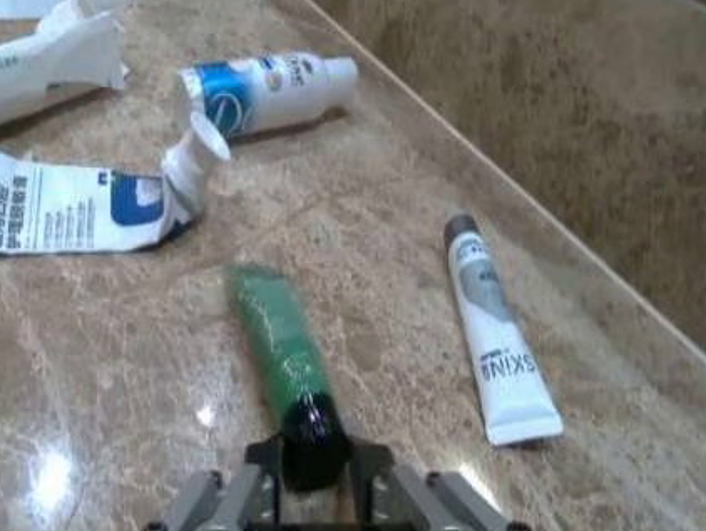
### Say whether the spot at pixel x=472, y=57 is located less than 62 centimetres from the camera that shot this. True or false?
True

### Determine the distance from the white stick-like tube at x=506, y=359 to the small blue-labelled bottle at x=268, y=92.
20.2 centimetres

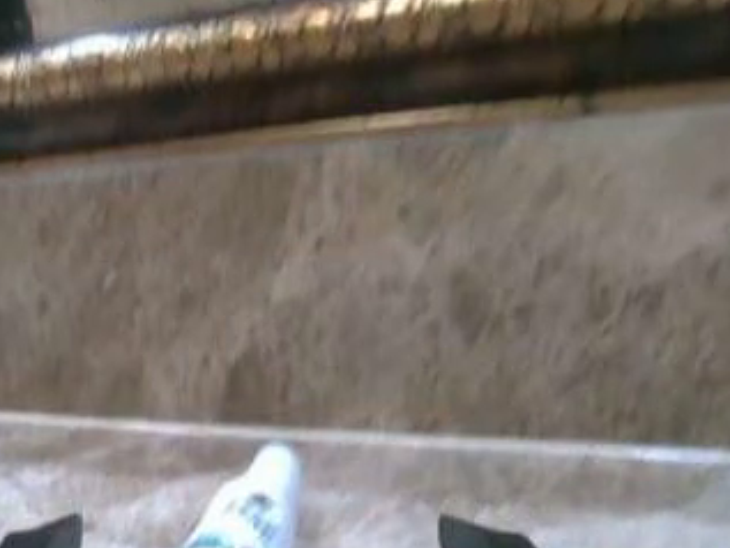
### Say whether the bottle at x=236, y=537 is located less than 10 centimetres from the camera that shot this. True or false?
False

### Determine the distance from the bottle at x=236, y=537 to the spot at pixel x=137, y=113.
21.4 centimetres

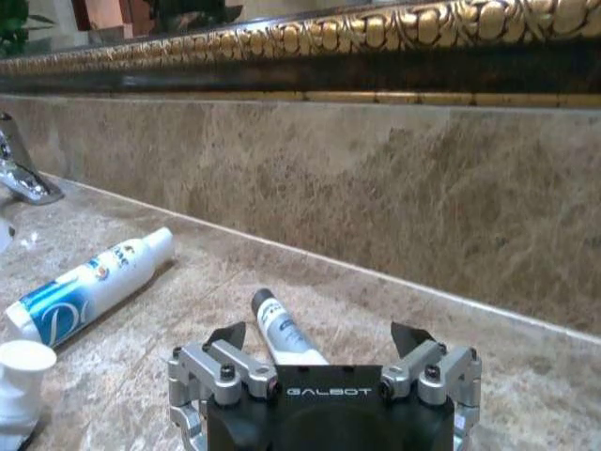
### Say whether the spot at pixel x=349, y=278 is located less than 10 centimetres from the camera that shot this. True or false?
False

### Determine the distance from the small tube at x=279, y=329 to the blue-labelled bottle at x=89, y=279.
17.2 centimetres

